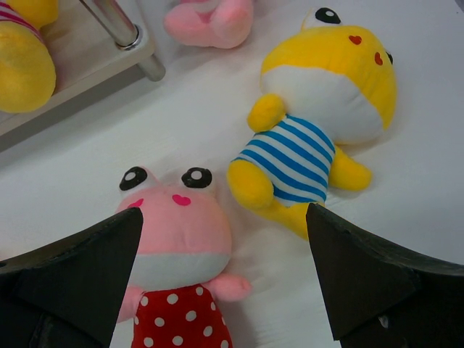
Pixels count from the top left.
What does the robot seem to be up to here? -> It looks like it's getting ready to pick up a stuffed toy, with the gripper open above them.
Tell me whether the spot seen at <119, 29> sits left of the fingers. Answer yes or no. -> Yes
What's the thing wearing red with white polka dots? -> It's a pink plush toy with eyes on top of its head, a bit like a frog.
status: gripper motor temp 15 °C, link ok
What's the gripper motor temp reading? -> The gripper motor is at 15 °C.
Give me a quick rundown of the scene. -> Pink and yellow plush toys are lying on a pale surface, with two dark gripper fingers coming in from the bottom. A light-coloured rack with a metal post is at the upper left, with part of another yellow toy on it. Another pink plush is partly cut off at the top edge.
